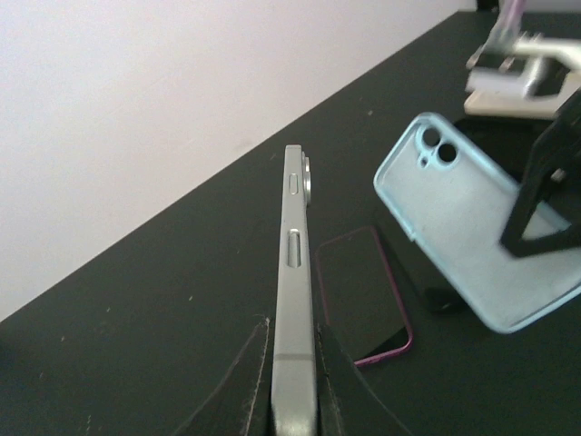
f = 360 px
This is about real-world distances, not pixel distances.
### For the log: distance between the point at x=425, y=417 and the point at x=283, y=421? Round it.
0.24 metres

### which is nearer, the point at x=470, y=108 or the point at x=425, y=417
the point at x=425, y=417

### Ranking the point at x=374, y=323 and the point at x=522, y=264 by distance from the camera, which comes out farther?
the point at x=374, y=323

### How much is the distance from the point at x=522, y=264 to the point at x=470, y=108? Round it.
0.31 metres

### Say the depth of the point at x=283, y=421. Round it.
0.06 metres

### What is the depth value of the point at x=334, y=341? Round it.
0.08 metres

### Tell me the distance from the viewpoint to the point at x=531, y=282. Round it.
0.22 metres

